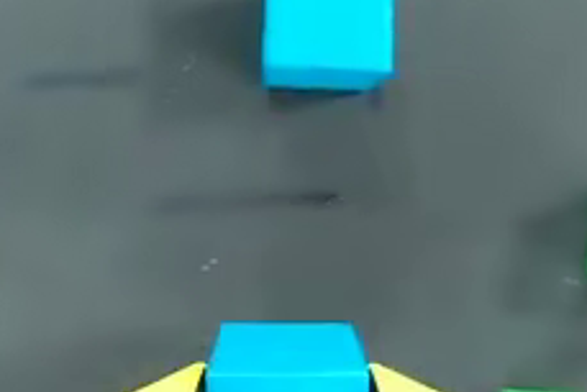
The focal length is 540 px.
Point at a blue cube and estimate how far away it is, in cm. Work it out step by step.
Position in the image: (326, 29)
Edges: (264, 15), (392, 20)
Span in the image = sqrt((392 - 264)^2 + (20 - 15)^2) = 128 px
Physical span: about 3.0 cm
Depth = focal length * physical span / span in the image = 540 * 3.0 / 128 = 12.7 cm
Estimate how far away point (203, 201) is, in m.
0.151
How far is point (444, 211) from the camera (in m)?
0.152
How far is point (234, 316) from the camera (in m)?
0.150
